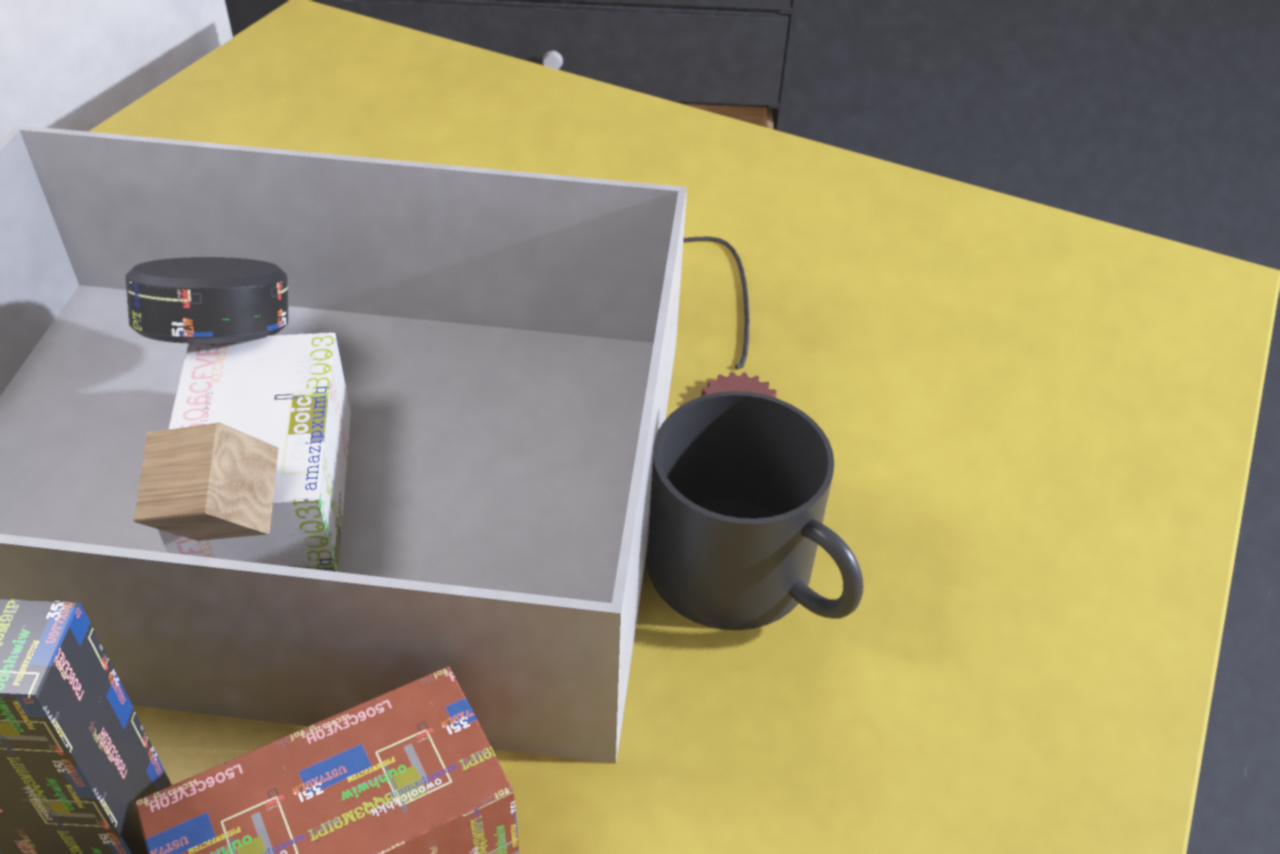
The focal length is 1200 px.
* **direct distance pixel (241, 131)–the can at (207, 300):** 35 centimeters
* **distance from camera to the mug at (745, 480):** 66 centimeters
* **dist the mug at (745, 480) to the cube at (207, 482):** 28 centimeters
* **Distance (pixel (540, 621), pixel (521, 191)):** 30 centimeters
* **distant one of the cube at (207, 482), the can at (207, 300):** the can
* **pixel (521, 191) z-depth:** 70 centimeters
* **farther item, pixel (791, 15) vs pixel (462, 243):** pixel (791, 15)
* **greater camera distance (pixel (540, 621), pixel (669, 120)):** pixel (669, 120)
